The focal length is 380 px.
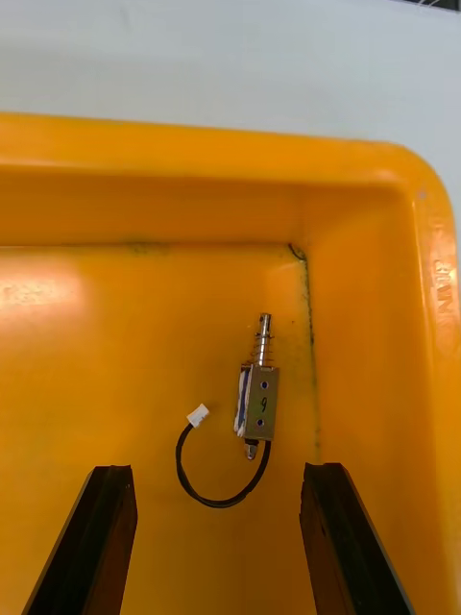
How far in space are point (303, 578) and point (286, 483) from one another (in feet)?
0.140

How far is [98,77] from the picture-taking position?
0.172m

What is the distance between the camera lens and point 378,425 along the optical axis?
140 mm

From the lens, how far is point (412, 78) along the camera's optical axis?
8.75 inches

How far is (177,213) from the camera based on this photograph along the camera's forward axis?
0.435ft

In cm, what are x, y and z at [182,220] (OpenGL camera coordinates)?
(-1.4, 2.9, -14.0)

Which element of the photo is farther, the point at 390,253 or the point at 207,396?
the point at 207,396

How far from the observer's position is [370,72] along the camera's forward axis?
214 mm

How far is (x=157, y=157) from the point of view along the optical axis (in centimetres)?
10.2

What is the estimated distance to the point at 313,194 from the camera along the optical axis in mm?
124

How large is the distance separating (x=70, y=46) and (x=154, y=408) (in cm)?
16.7

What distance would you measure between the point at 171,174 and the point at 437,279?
0.090m

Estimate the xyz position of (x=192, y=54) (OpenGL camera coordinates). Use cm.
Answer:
(-1.4, 12.1, -18.6)

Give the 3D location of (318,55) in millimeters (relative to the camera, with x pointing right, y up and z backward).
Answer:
(54, 134, -206)

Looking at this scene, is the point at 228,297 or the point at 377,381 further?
the point at 228,297

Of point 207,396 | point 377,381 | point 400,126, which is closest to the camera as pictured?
point 377,381

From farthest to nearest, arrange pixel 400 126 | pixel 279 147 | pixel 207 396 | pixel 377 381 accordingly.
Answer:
1. pixel 400 126
2. pixel 207 396
3. pixel 377 381
4. pixel 279 147

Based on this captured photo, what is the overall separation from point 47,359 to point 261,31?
0.196 m

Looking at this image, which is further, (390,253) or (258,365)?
(258,365)

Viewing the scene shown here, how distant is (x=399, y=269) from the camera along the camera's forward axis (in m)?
0.128

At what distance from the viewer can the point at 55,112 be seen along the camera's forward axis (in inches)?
6.51

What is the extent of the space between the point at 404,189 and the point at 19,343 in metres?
0.152

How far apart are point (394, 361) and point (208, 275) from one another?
0.084 meters
